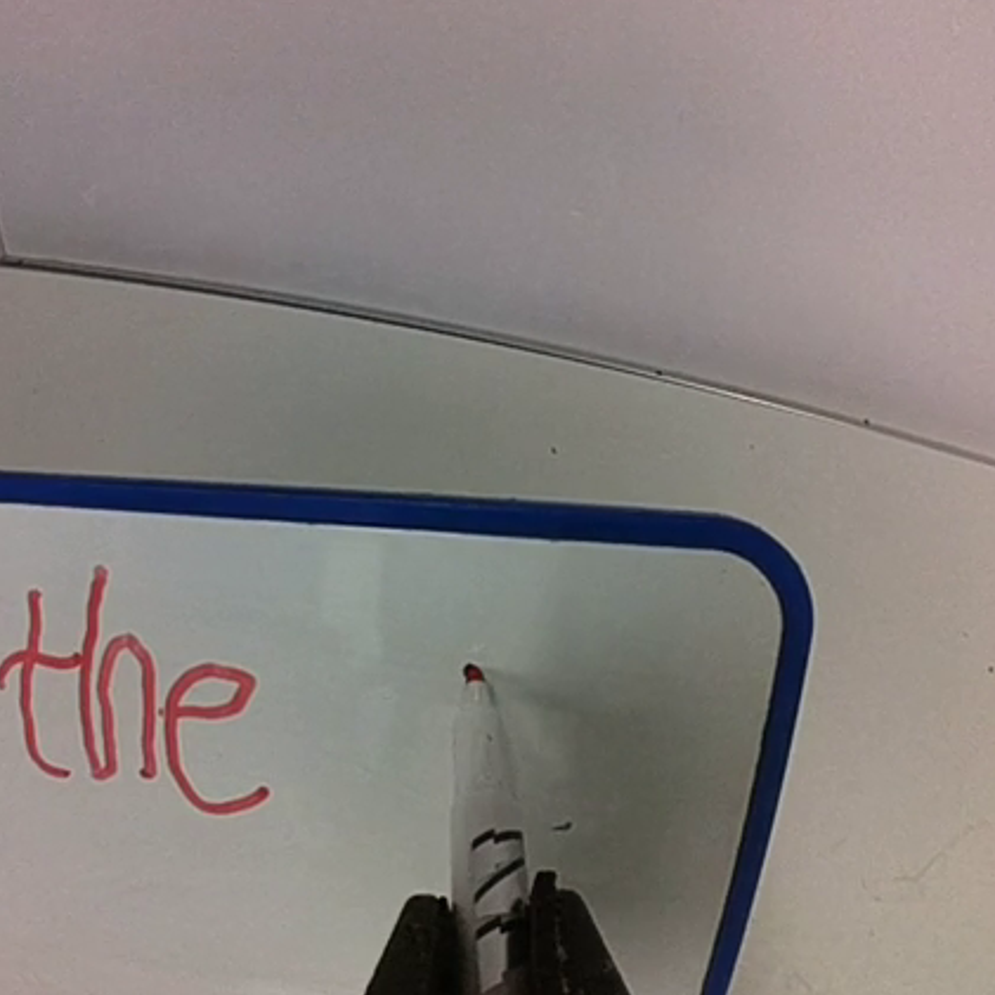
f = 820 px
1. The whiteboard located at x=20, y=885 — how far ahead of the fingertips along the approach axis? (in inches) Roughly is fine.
2in ahead.
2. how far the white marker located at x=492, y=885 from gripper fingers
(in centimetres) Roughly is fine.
My estimate: 1cm.
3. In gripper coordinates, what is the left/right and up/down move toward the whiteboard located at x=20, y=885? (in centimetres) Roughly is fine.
It's 12cm to the left and 6cm down in the gripper's frame.
